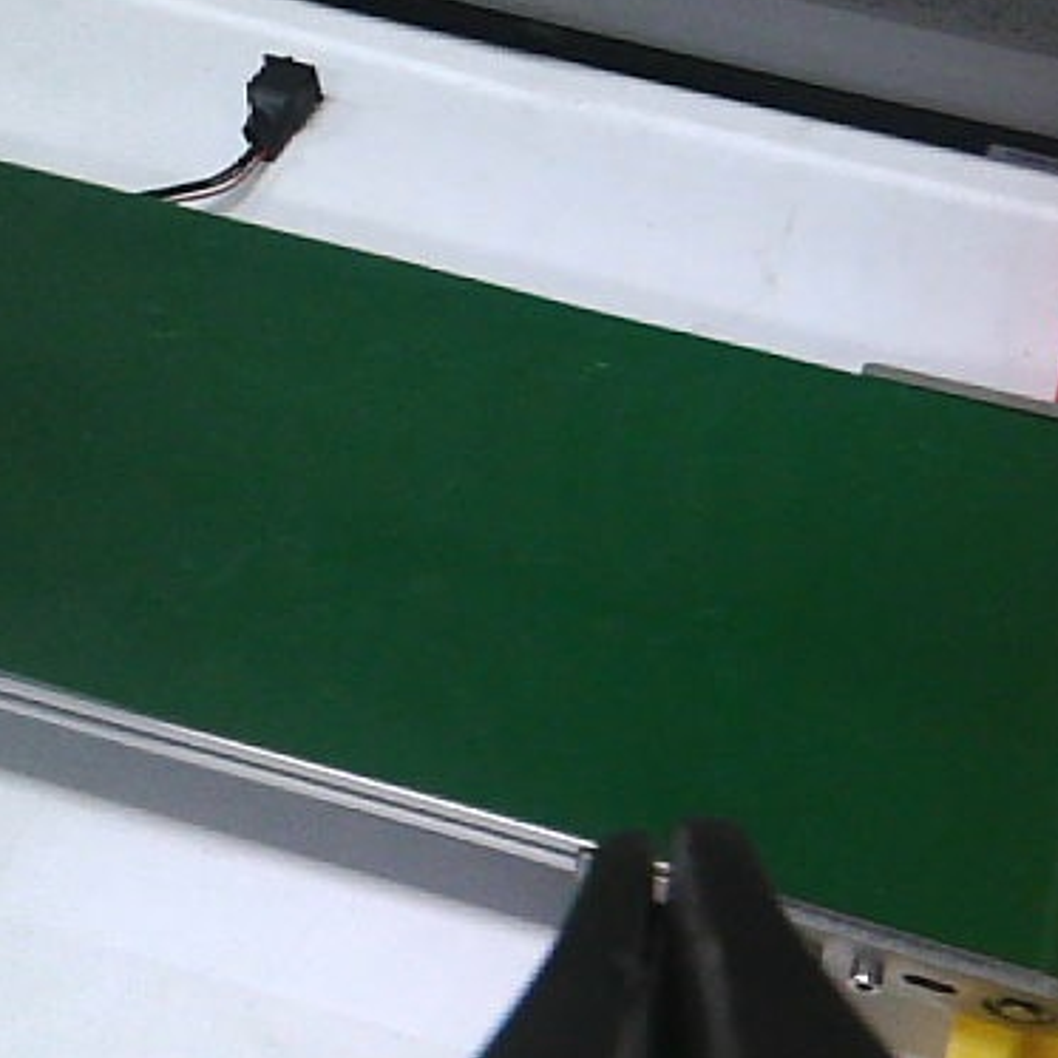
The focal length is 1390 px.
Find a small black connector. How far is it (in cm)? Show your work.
Position in the image: (282, 95)
Endpoints: (246, 83), (302, 123)
Apparent size = √((302 − 246)² + (123 − 83)²) = 69 px
True size ≈ 2.5 cm
Distance = focal length × true size / apparent size = 1390 × 2.5 / 69 = 50.4 cm
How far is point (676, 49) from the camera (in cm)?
53.5
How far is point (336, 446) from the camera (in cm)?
35.9
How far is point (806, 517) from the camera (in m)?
0.35
